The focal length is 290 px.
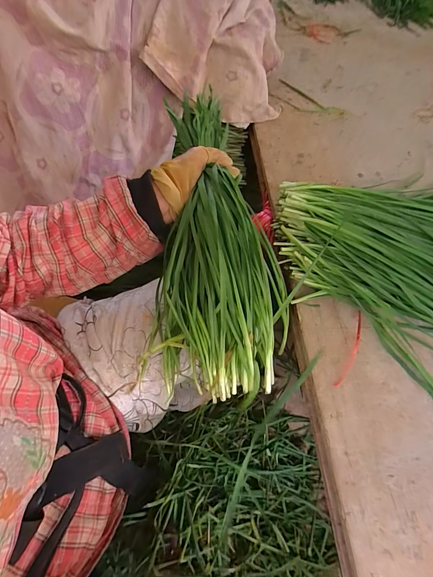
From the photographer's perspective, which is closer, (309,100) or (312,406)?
(312,406)

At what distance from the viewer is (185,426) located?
0.616 metres

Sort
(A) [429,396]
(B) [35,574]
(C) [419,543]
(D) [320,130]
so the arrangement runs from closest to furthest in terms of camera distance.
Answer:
(B) [35,574] → (C) [419,543] → (A) [429,396] → (D) [320,130]

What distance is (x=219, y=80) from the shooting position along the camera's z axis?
585 mm

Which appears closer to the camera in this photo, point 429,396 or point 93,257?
point 93,257

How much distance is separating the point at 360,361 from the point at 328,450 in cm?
11.7

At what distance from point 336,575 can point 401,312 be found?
54.3cm

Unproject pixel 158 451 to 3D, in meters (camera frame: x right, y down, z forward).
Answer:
(-0.116, 0.319, 0.567)

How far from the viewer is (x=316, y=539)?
0.590 m

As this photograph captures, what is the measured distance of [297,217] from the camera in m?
0.391

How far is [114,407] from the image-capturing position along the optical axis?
35.3 cm

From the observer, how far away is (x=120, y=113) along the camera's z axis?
0.555m

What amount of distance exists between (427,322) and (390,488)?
0.210 m

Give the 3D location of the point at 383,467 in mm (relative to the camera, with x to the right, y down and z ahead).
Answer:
(178, 193, 327)

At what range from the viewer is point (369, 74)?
30.85 inches

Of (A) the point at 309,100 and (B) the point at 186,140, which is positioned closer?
(B) the point at 186,140

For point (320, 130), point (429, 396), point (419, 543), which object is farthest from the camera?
point (320, 130)

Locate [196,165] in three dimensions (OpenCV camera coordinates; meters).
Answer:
(-0.024, -0.141, 0.325)

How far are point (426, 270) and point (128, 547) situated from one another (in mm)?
645

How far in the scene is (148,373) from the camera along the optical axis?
1.296ft

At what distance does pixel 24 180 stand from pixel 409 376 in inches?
31.44

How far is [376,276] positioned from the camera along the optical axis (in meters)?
0.402

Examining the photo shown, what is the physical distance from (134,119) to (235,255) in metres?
0.447
